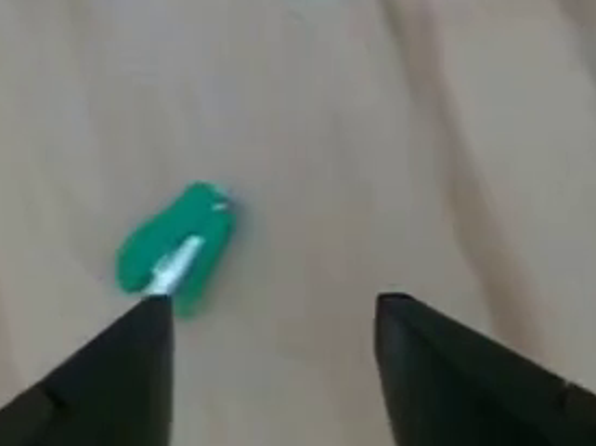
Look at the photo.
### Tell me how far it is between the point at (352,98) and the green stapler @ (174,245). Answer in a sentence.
The estimated distance from the green stapler @ (174,245) to the point at (352,98) is 6.8 centimeters.

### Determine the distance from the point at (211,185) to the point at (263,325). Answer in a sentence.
A straight line from the point at (211,185) to the point at (263,325) would be 4.4 centimeters long.

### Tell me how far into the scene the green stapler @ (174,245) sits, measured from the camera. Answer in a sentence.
The camera sees the green stapler @ (174,245) at a depth of 19.4 centimeters.

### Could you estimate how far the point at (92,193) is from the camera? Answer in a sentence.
From the viewpoint of this photo, the point at (92,193) is 21.3 centimeters away.

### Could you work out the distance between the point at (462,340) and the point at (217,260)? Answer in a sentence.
The point at (462,340) and the point at (217,260) sit about 12.6 centimeters from each other.

